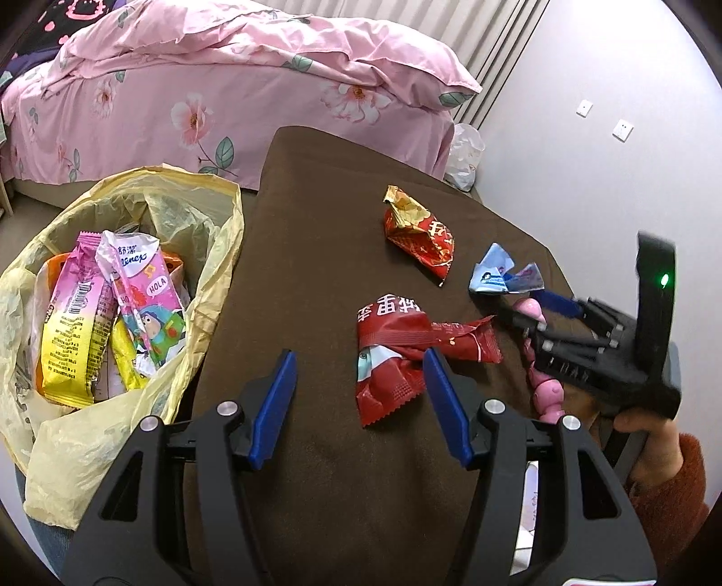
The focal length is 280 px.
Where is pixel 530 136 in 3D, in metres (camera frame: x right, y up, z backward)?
(0.988, 0.861, -1.181)

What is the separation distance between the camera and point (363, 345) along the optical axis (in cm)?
14.6

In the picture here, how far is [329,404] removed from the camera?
0.433 feet

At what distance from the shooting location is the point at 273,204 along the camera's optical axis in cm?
20.7

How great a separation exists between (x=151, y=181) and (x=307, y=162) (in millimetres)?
161

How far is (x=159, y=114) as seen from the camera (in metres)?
0.374

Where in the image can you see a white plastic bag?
(465, 152)

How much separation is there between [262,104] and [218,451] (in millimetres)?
502

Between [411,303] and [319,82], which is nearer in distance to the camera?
[411,303]

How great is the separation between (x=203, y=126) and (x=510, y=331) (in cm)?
59.1

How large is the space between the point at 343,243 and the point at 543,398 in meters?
0.212

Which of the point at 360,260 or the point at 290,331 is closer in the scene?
the point at 290,331

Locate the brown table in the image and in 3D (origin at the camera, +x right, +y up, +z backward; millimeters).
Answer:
(317,271), at (-27, 11, -183)

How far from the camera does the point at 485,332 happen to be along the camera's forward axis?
0.178 meters

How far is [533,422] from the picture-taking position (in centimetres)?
6.8

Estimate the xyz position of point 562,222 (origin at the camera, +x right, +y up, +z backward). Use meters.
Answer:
(0.870, 0.279, -0.923)

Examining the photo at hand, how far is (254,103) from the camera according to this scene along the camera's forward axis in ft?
1.244

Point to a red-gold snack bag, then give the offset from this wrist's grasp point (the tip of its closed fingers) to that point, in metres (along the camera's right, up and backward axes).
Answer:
(419, 234), offset (0.051, 0.079, -0.092)

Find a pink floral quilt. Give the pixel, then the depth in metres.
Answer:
[224, 89], 0.355 metres

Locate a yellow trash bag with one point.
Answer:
[118, 288]

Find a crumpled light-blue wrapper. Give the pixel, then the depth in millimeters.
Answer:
(501, 275), 234 millimeters

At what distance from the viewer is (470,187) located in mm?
1715

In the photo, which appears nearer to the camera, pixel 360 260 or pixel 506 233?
pixel 360 260
